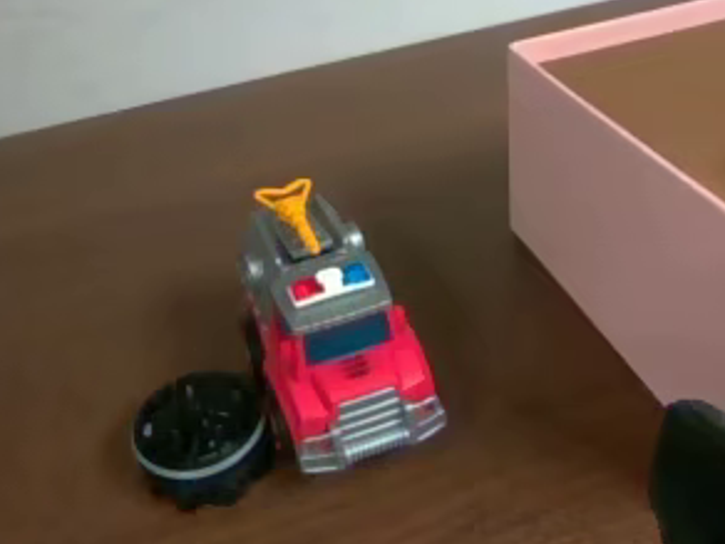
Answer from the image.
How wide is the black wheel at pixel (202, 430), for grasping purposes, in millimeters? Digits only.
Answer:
53
